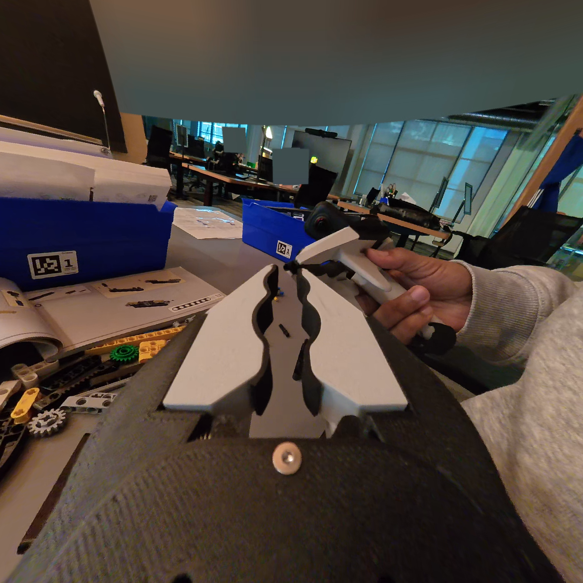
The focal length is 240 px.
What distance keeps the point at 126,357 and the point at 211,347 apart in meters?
0.184

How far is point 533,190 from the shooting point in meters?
1.968

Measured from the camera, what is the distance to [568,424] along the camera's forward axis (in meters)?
0.135

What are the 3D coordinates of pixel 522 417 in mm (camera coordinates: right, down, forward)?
(152, 83, 161)

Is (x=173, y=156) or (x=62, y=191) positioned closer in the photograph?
(x=62, y=191)

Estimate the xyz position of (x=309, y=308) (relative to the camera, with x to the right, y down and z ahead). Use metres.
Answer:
(0.008, 0.007, 0.103)

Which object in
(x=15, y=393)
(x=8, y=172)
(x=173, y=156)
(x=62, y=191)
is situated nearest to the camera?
(x=15, y=393)

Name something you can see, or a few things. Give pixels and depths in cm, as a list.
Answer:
- yellow beam (135, 339): 23.6 cm
- green gear (124, 353): 21.7 cm
- short black pin (284, 329): 31.5 cm
- open instruction booklet (110, 299): 28.0 cm

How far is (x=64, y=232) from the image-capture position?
10.43 inches

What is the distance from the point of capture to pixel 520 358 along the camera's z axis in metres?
0.247

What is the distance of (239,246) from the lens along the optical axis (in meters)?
0.584

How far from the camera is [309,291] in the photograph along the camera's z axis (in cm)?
10.9

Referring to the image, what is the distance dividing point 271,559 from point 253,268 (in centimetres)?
45.7

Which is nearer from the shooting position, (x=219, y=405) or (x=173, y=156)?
(x=219, y=405)

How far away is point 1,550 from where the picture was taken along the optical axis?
0.112 meters

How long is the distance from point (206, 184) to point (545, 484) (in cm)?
283.1

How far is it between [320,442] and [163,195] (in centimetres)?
37.0

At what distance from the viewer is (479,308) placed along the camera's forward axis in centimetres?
23.1
